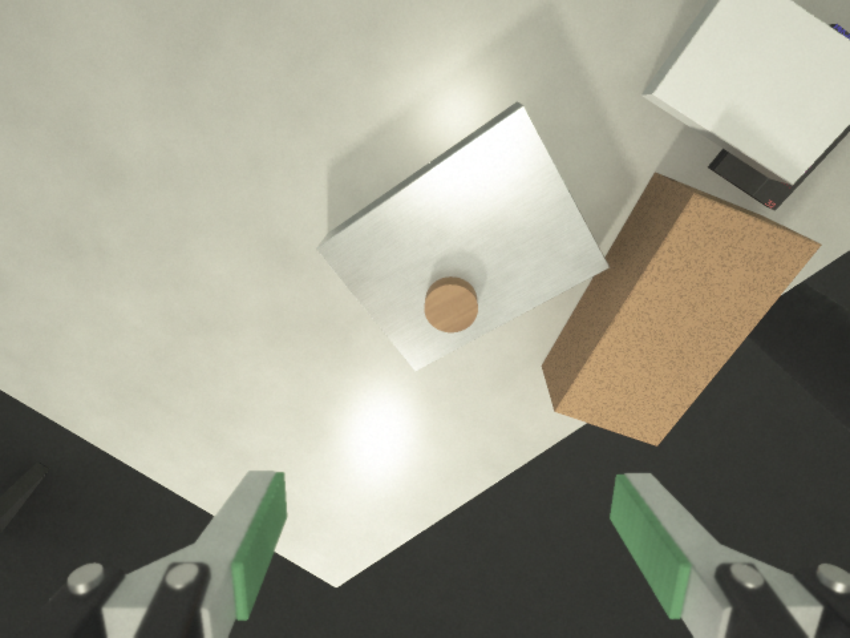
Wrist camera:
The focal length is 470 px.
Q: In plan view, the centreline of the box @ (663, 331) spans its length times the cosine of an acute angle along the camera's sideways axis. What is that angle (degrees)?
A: Approximately 70°
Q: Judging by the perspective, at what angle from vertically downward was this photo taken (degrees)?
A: Approximately 28°
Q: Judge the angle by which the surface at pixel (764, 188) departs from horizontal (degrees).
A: Approximately 0°
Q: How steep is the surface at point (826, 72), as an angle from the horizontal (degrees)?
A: Approximately 8°
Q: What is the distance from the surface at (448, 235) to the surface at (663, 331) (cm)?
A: Approximately 13.0 centimetres
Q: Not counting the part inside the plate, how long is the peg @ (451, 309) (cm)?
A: Approximately 1.1 centimetres
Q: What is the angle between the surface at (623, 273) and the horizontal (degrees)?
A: Approximately 90°
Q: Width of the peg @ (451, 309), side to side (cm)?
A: Approximately 3.1 centimetres
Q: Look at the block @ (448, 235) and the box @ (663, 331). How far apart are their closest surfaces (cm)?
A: Approximately 0.7 centimetres
